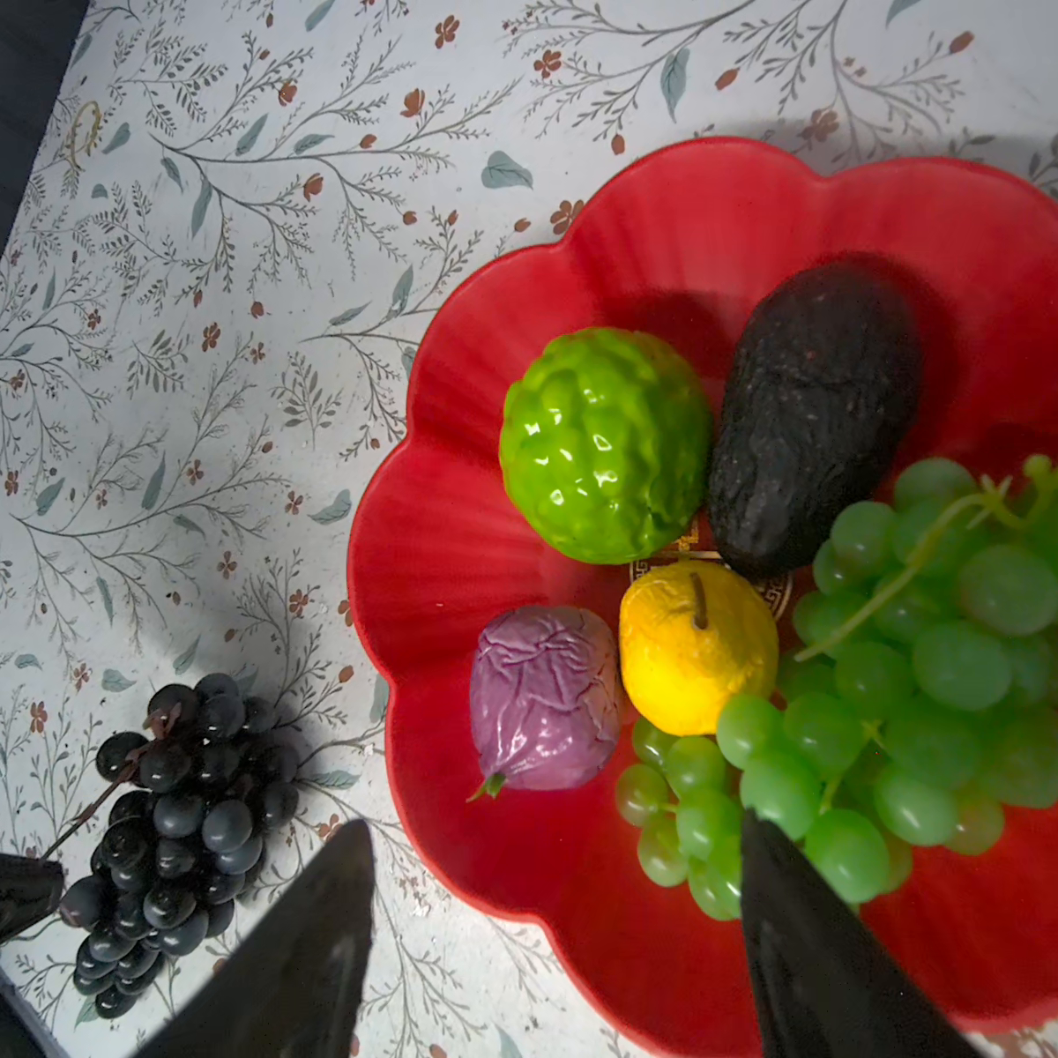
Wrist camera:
Would lifting the avocado straight up in the picture leave it on the right side of the image? yes
A horizontal line sweeps down the photo from the top edge. Which of the yellow fruit at pixel 699,633 or the avocado does it touch first? the avocado
Would the avocado be on the left or right hand side of a person looking over the camera's shoulder? right
Hit the yellow fruit at pixel 699,633 sideways toward the farthest side edge of the frame. Which way is that, right or left? left
If y increases upward from the bottom of the image, is the y of the avocado minus the y of the yellow fruit at pixel 699,633 positive or negative? positive
